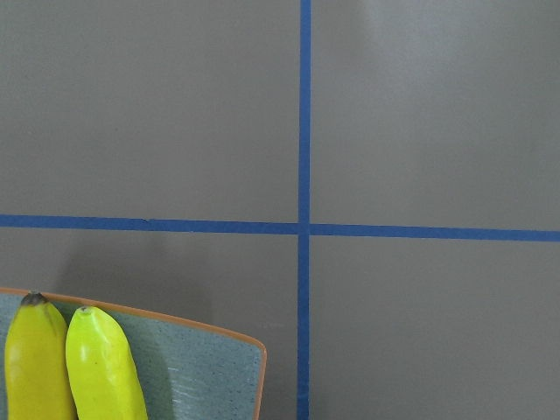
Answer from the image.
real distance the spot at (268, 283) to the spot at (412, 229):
5.5 in
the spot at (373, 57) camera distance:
15.3 in
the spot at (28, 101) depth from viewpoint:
13.7 in
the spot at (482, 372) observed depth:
14.0 in
